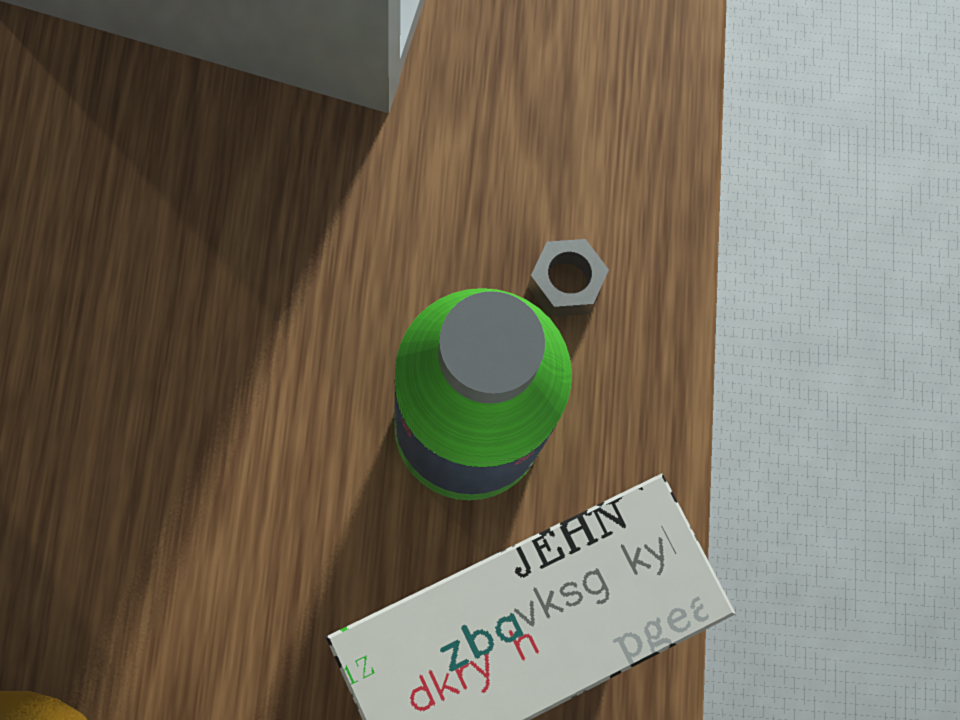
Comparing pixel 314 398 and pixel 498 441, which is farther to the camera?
pixel 314 398

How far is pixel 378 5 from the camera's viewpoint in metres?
0.433

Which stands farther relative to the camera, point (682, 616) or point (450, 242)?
point (450, 242)

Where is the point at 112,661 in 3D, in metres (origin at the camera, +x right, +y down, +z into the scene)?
(-0.128, 0.105, 0.452)

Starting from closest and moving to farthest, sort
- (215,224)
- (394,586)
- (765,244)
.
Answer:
(394,586)
(215,224)
(765,244)

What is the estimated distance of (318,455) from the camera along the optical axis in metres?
0.475

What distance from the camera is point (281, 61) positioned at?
49.4 cm

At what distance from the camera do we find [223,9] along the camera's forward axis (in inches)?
18.38

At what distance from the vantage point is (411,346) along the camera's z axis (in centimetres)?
39.6

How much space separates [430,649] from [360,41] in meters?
0.245

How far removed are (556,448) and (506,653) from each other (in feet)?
0.616

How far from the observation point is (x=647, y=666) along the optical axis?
464mm

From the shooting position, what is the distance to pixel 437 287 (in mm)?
494

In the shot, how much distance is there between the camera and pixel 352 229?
0.498m

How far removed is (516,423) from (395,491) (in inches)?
3.98

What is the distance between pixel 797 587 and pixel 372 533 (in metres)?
0.950

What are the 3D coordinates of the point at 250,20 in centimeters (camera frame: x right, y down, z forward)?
(-8.3, -12.3, 46.9)
